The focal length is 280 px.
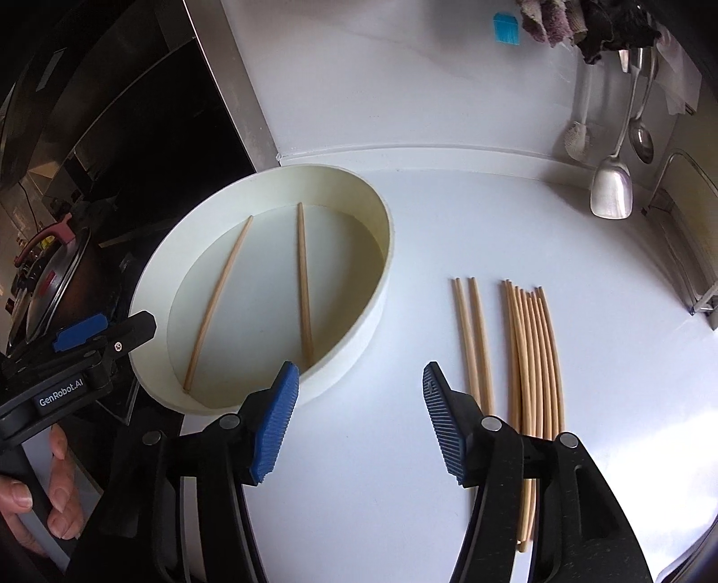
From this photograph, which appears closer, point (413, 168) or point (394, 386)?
point (394, 386)

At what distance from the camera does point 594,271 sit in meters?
0.240

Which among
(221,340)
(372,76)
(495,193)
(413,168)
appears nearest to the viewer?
(221,340)

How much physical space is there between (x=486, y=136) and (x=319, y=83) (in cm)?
24.9

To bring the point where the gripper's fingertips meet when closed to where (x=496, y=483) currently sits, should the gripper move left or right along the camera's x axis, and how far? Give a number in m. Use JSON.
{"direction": "right", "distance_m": 0.032}

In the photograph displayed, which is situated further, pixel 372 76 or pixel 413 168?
pixel 413 168

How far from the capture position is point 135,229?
18.52 inches

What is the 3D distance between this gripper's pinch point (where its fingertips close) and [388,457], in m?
0.105

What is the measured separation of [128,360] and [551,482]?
442 millimetres

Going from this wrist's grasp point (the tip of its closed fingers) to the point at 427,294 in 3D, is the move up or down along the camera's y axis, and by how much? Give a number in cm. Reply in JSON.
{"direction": "up", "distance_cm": 4.7}

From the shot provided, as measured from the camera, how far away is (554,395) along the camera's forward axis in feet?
0.604

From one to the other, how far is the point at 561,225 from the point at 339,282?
297mm

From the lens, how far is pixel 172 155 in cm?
31.0

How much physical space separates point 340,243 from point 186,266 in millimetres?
209

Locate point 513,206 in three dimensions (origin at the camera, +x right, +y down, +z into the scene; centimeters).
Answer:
(20.4, -13.3, 31.1)

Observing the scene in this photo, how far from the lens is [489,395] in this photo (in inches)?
7.83

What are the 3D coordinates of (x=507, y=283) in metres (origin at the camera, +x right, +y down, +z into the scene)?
(0.147, -0.023, 0.249)

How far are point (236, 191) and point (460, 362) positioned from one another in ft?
1.058

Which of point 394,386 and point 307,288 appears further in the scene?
point 307,288

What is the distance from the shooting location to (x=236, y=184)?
0.300 meters

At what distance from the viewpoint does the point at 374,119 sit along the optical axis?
32.9cm

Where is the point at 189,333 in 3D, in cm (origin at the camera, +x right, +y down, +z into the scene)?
(-18.5, 3.0, 25.7)

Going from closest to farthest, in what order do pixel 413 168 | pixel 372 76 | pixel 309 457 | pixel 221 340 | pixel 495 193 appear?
1. pixel 309 457
2. pixel 221 340
3. pixel 372 76
4. pixel 495 193
5. pixel 413 168

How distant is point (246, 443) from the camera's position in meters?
0.070

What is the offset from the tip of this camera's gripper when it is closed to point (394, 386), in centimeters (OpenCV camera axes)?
(2.7, 3.0, 9.2)

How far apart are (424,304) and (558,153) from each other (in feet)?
1.115

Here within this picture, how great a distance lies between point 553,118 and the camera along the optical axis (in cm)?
25.2
